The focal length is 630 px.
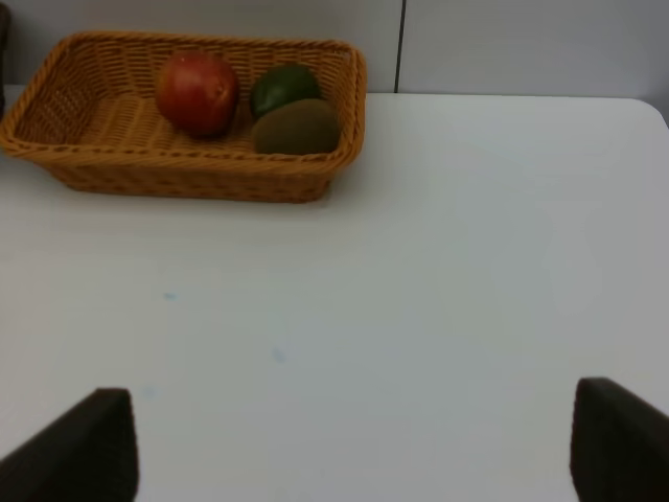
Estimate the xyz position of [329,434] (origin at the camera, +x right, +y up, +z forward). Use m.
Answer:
(-0.003, -0.117, 0.413)

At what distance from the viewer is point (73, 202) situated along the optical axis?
1.874 feet

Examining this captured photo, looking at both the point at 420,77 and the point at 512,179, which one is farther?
the point at 420,77

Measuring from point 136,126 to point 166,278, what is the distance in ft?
0.641

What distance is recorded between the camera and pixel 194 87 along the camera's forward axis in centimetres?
55.7

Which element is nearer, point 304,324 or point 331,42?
point 304,324

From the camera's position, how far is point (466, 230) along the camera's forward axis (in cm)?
54.8

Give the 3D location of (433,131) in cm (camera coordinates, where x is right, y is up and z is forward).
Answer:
(10.2, 12.8, 65.0)

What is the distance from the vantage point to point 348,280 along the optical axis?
50.6 cm

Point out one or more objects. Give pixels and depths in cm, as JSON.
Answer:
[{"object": "tan basket", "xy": [188, 177], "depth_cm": 53.3}]

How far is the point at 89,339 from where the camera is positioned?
466mm

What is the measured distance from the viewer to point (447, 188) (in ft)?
1.925

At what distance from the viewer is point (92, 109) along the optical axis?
0.636 m

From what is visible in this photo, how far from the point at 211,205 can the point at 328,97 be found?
167mm

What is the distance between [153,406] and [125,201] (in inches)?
8.63

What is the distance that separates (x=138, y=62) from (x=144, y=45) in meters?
0.019

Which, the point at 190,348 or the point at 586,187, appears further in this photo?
the point at 586,187

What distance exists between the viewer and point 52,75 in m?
0.585
